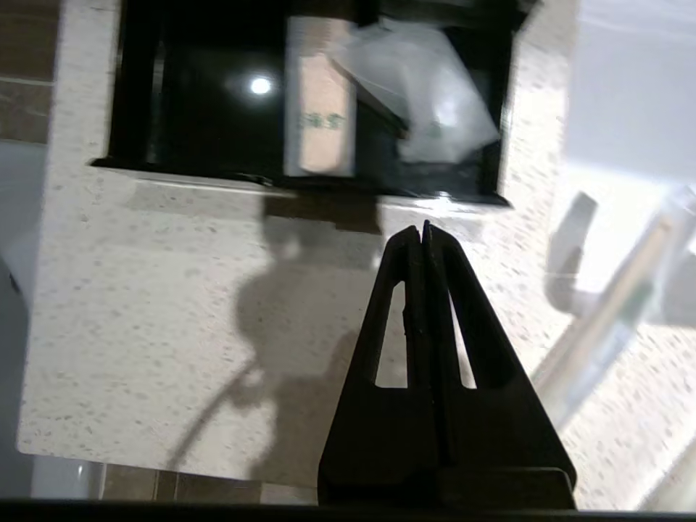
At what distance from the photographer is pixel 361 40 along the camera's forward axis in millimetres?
261

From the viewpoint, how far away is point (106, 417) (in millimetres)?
303

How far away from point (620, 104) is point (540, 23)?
0.232ft

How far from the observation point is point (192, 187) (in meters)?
0.296

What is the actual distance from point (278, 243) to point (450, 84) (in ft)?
0.447

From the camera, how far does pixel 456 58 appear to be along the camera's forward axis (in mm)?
260

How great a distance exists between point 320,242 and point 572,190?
160mm

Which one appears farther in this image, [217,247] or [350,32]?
[217,247]

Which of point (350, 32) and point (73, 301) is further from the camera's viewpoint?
point (73, 301)

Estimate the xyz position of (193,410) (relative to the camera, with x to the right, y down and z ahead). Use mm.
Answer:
(-96, 94, 299)

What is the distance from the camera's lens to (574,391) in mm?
268

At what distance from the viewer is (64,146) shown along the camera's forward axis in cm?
30.2

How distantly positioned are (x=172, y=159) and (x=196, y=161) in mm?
15

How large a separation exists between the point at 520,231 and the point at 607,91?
0.103 metres

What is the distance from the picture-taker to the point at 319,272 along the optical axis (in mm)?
291

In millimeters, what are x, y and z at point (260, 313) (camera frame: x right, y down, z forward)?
(-53, 33, 294)

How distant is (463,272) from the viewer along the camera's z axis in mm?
109

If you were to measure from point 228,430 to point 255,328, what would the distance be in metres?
0.066

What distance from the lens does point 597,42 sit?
279mm

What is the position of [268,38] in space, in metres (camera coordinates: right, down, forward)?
(-0.047, -0.134, 0.290)
